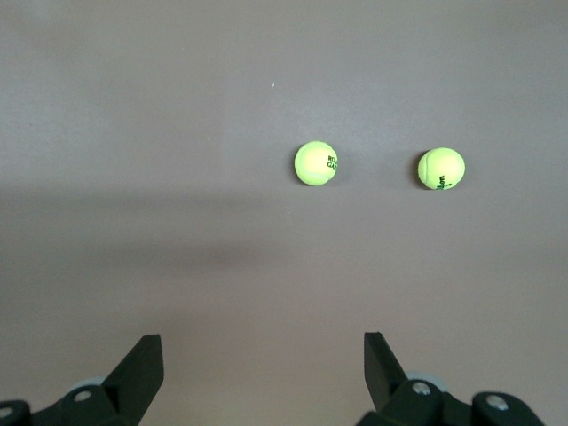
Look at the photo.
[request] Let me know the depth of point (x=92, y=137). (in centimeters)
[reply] Approximately 55.9 cm
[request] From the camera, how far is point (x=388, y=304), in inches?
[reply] Approximately 24.3 in
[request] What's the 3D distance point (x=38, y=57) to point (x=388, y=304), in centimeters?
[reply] Approximately 71.1 cm
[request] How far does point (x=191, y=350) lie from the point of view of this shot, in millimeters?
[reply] Approximately 621 mm
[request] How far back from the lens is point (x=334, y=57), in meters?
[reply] Approximately 0.548 m
